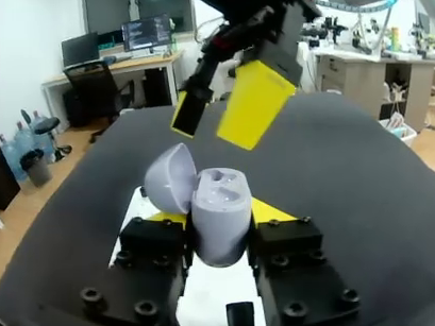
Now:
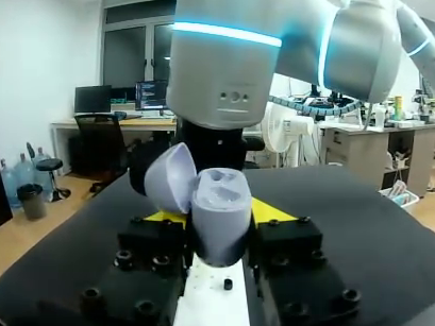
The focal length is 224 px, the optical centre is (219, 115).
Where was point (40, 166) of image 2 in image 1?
[39, 129]
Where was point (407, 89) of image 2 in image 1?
[404, 22]
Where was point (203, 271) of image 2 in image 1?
hidden
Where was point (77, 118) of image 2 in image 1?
[66, 72]
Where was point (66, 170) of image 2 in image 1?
[64, 126]
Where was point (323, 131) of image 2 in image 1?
[318, 57]
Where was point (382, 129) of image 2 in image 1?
[379, 58]
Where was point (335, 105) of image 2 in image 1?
[329, 32]
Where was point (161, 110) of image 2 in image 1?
[150, 48]
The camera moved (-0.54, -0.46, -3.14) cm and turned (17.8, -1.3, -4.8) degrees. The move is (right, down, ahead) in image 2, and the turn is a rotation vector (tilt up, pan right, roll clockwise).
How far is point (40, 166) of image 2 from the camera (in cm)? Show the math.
Match in image 1: (39, 129)
Lens distortion: too large to triangulate
Estimated depth ≈ 162.8 cm
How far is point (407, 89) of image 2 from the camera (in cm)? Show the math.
Match in image 1: (404, 22)
Lens distortion: too large to triangulate
Estimated depth ≈ 203.9 cm
